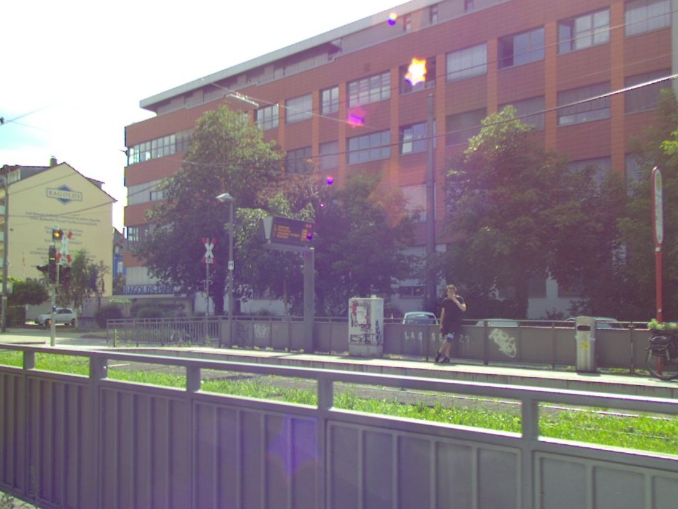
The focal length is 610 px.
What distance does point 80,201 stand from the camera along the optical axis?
70.5m

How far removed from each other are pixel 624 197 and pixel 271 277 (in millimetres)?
14471

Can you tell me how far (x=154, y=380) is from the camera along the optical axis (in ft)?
39.0

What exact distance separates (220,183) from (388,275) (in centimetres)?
1163

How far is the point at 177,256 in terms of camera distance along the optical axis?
35.3 meters

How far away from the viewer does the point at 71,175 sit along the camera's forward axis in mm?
69892

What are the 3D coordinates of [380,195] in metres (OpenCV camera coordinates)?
(2.01, -2.81, 31.00)

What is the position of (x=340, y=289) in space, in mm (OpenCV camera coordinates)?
(24, 1731, 31052)

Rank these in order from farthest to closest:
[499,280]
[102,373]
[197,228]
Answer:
[197,228] > [499,280] > [102,373]

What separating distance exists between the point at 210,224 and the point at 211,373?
22043 millimetres

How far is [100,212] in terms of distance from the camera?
72207 mm

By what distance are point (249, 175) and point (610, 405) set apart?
27.2 m

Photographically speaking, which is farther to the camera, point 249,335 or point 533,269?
point 533,269

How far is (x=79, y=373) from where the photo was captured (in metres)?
13.2

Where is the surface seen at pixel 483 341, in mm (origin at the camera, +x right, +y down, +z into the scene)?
(3150, 1874, 13786)

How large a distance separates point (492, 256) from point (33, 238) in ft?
193

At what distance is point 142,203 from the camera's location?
62753 mm

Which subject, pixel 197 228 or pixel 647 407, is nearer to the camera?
pixel 647 407

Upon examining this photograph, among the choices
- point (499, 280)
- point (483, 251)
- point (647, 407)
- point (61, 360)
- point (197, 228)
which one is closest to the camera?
point (647, 407)

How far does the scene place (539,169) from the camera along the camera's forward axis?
84.2ft

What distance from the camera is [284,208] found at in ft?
88.7

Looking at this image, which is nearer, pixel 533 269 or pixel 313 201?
pixel 533 269

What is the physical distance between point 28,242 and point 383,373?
210 ft
